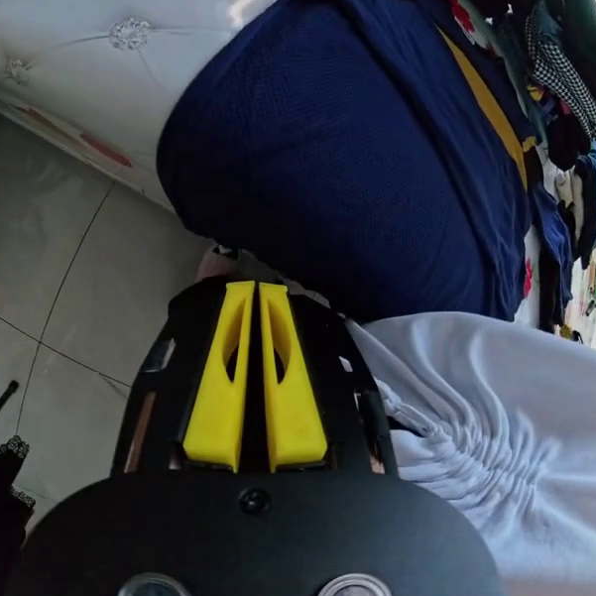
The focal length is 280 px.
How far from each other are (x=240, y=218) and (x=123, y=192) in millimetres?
779

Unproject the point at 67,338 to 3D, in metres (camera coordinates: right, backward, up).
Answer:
(-0.739, -0.700, -0.143)

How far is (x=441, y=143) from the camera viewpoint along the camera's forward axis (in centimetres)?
27.6

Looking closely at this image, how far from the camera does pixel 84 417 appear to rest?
0.725 m

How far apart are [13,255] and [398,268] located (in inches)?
41.67

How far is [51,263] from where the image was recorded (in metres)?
0.654

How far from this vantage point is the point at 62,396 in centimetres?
68.8

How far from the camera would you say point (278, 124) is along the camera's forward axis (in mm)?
183

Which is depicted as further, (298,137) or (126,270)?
(126,270)

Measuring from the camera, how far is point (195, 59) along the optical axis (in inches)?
5.80

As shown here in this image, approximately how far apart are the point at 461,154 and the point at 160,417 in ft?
1.304

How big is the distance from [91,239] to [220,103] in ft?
2.685

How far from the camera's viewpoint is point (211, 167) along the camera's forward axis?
19.4 centimetres

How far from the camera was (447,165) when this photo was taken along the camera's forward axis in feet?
0.937

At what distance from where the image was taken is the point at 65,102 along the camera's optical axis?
0.445ft

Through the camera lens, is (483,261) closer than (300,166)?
No

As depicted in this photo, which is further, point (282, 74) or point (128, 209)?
point (128, 209)

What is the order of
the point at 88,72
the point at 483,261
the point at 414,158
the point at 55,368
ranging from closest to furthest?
1. the point at 88,72
2. the point at 414,158
3. the point at 483,261
4. the point at 55,368

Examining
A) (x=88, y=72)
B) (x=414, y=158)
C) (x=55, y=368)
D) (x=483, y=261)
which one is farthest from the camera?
(x=55, y=368)

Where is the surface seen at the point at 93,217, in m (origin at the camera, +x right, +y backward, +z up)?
(-0.650, -0.713, 0.256)

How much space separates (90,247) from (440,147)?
36.92 inches

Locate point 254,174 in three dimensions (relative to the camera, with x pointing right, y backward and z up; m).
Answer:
(-0.032, -0.199, 0.095)

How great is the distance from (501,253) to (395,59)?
11.94 inches
